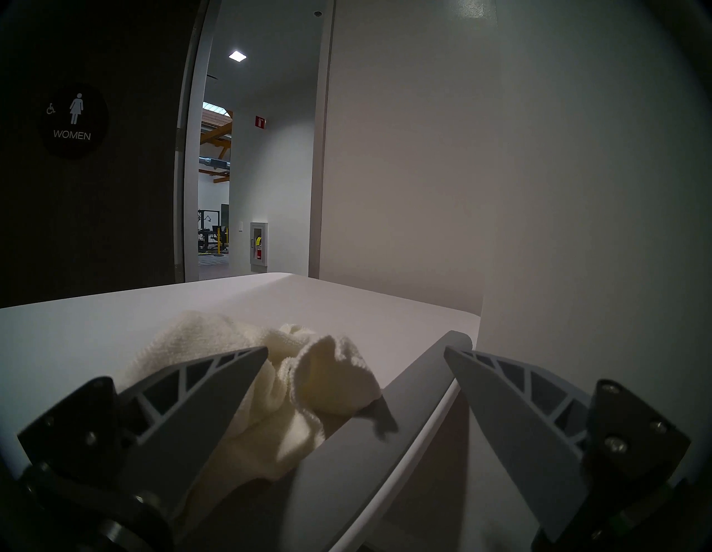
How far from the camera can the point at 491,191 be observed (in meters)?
0.503

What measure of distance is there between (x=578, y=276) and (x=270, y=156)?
3.519 metres

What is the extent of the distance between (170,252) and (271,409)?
1.294 meters

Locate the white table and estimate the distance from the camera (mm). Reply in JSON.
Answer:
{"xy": [347, 304], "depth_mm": 412}

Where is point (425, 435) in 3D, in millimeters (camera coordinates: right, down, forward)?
(42, 94, 154)

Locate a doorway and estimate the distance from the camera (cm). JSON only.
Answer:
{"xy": [247, 174], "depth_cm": 346.8}

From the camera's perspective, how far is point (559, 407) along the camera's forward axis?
6.2 centimetres

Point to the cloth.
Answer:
[292,385]

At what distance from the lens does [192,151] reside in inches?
46.05

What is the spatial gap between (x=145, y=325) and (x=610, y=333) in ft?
1.475

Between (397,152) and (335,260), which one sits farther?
(335,260)

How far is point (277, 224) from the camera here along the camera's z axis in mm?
3199

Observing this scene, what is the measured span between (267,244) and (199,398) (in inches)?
137.36

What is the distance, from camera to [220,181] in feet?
14.501

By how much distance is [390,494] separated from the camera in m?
0.115

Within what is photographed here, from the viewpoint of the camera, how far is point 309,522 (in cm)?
9.1

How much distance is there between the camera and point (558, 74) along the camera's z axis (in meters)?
0.193

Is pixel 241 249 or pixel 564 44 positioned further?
pixel 241 249

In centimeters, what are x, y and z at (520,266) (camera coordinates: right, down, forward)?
(15.1, -1.0, 23.6)

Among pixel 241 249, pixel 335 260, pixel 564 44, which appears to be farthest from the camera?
pixel 241 249
